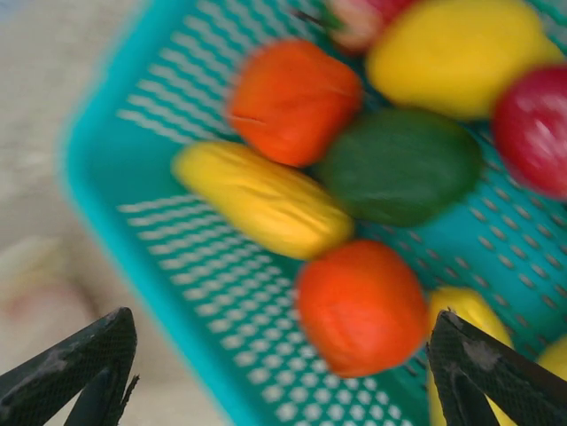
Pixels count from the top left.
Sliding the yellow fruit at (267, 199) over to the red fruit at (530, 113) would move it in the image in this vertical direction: up.
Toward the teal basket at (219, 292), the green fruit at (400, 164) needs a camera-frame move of 9.5 centimetres left, 6.9 centimetres down and 2.3 centimetres forward.
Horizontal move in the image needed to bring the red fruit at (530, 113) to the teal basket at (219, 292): left.
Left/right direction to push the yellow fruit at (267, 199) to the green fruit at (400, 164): right.
